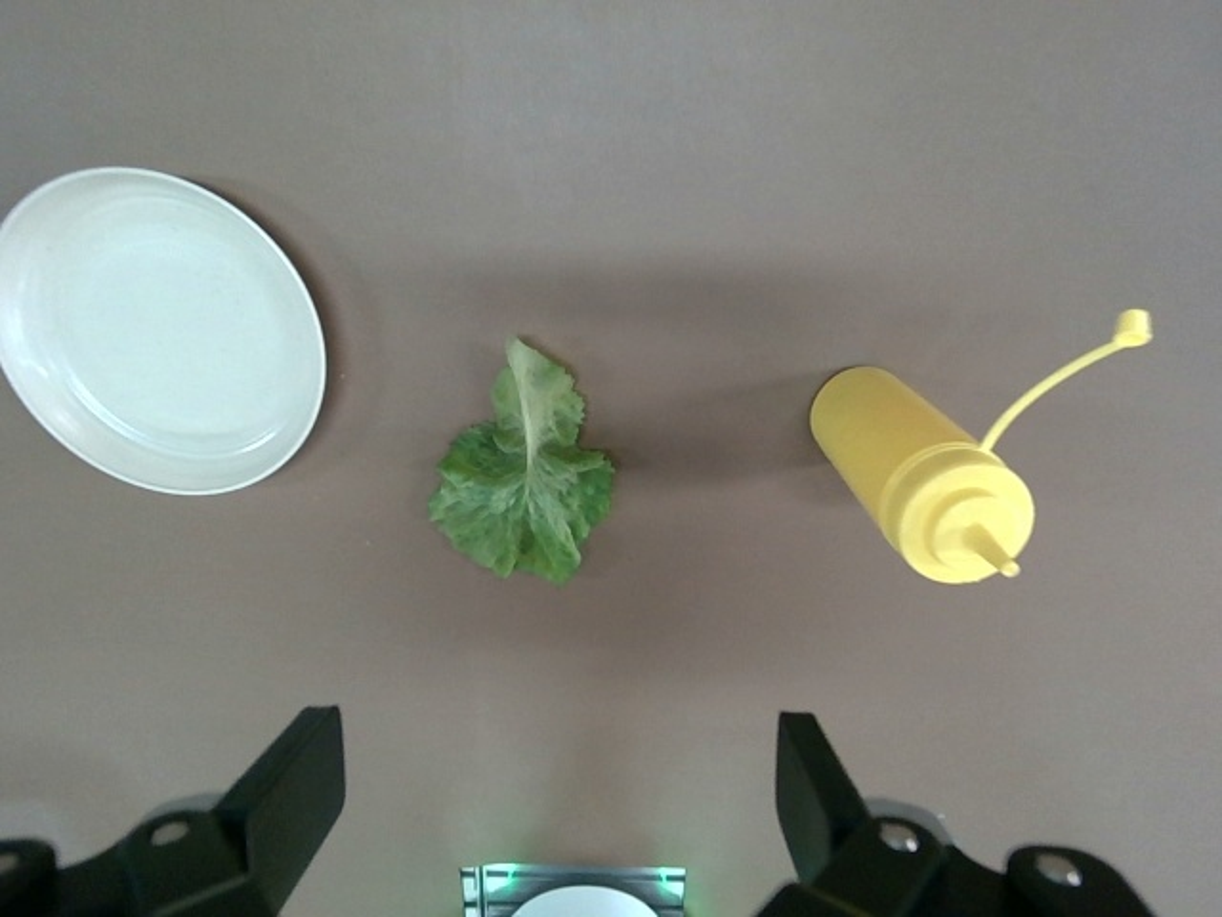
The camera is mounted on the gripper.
> Ignore everything else; how wide is the leaf? Use a full sentence.
Measured across, the leaf comes to 110 millimeters.
> Estimate the true distance between the leaf at pixel (524, 495) and the cream-white plate at pixel (163, 348). Use a full sentence.
The distance of the leaf at pixel (524, 495) from the cream-white plate at pixel (163, 348) is about 246 millimeters.
> Hey, which is nearer the camera, the yellow squeeze bottle or the cream-white plate at pixel (163, 348)? Use a full sentence.
Out of the yellow squeeze bottle and the cream-white plate at pixel (163, 348), closest to the camera is the yellow squeeze bottle.
> Estimate depth: the leaf. Use a full sentence.
Measured from the camera, the leaf is 484 millimeters away.
